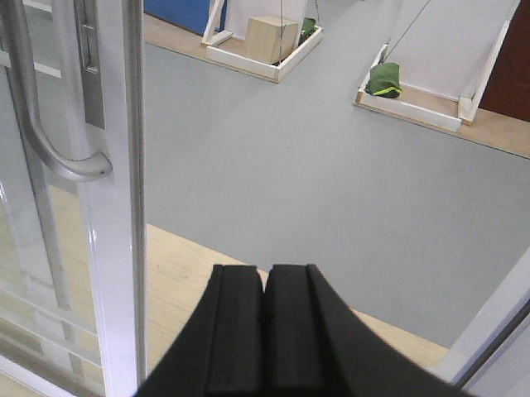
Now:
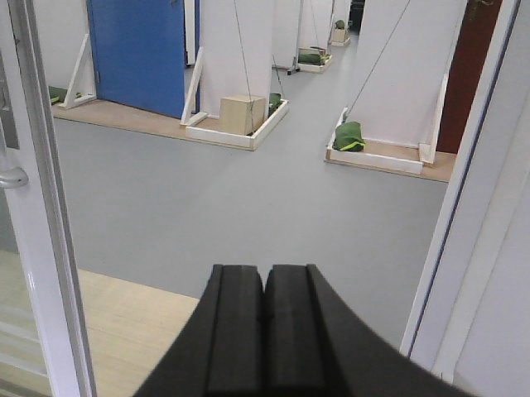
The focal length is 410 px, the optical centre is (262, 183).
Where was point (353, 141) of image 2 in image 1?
[388, 85]
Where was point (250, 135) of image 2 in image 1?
[276, 64]
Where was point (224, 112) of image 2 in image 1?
[251, 35]
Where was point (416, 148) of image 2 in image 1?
[456, 101]
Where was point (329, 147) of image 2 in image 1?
[361, 89]
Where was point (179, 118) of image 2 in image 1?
[201, 35]
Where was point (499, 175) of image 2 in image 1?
out of view
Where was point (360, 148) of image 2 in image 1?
[395, 95]
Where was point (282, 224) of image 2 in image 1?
[299, 172]
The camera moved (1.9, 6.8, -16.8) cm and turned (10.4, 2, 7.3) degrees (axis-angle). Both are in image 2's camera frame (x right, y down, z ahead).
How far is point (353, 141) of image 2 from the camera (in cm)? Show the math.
Same point in image 1: (388, 85)
Lens distortion: small
With the camera's turn undone = (388, 85) rotated by (-10.4, -2, -7.3) degrees = (361, 148)
Parallax in x = 361 − 353 = 8 px, too small to triangulate
Estimated depth ≈ 279.8 cm
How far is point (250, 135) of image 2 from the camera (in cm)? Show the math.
Same point in image 1: (276, 64)
Lens distortion: small
With the camera's turn undone = (276, 64) rotated by (-10.4, -2, -7.3) degrees = (251, 141)
Parallax in y = 141 − 135 = 6 px, too small to triangulate
Estimated depth ≈ 306.6 cm
